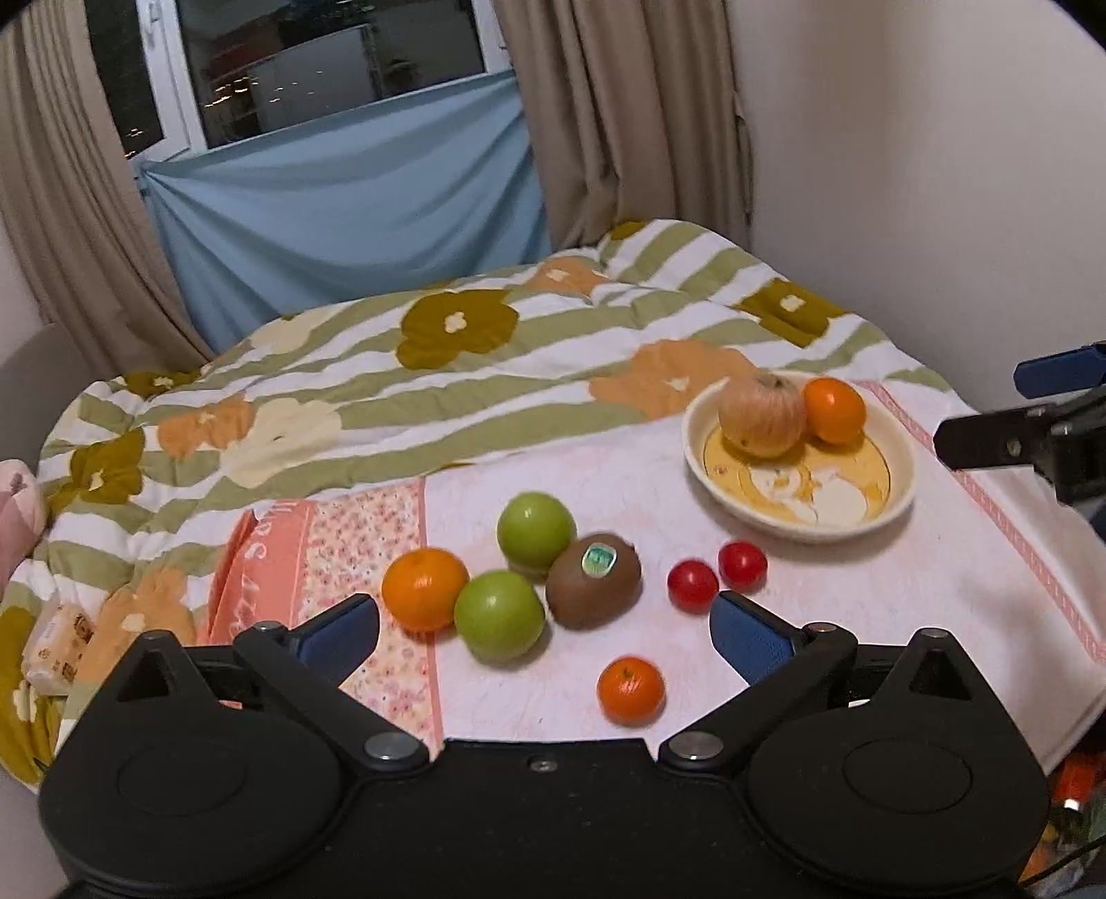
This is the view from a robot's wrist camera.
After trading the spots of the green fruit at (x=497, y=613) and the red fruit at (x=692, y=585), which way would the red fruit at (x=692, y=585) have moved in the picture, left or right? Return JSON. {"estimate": "left"}
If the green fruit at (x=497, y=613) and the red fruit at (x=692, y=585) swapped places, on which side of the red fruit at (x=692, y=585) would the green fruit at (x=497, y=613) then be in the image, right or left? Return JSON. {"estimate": "right"}
